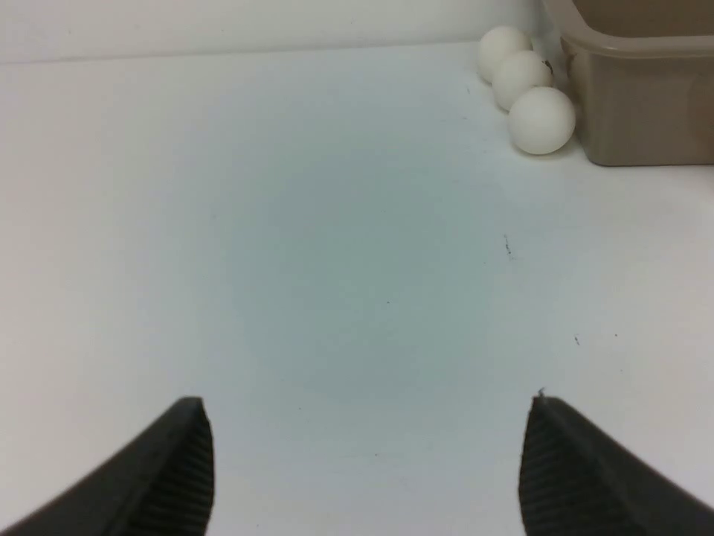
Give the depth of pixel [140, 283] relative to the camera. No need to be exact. about 36 cm
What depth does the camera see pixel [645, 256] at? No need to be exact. about 37 cm
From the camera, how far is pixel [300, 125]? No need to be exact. about 49 cm
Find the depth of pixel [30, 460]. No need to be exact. about 28 cm
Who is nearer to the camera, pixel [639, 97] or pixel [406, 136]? pixel [639, 97]
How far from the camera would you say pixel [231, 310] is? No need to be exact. about 35 cm
